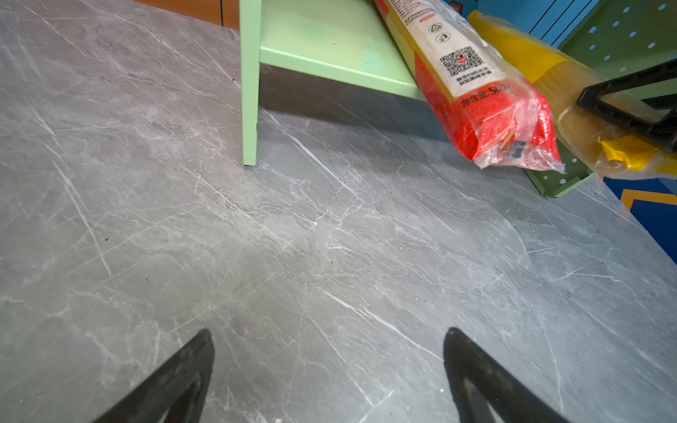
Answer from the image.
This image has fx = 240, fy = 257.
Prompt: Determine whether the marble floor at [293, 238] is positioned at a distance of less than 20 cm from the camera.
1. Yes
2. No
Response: 2

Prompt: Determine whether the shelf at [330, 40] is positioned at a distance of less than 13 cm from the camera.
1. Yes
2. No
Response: 2

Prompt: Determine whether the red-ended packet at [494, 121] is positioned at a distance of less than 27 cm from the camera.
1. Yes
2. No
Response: 1

